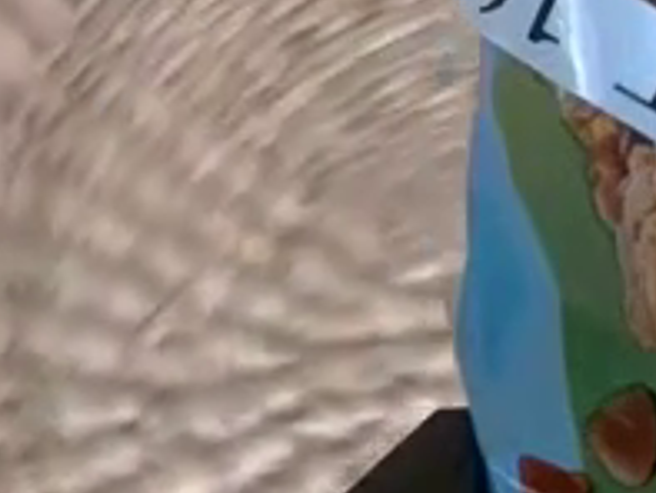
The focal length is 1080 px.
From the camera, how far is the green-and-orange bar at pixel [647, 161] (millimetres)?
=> 77 millimetres.
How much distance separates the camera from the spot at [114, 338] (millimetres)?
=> 223 millimetres.
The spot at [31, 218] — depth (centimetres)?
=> 21.9 centimetres.
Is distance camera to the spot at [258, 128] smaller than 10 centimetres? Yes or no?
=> No.
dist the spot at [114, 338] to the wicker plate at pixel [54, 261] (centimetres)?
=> 1.9 centimetres.
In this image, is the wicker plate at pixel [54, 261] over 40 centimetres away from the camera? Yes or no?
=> No.
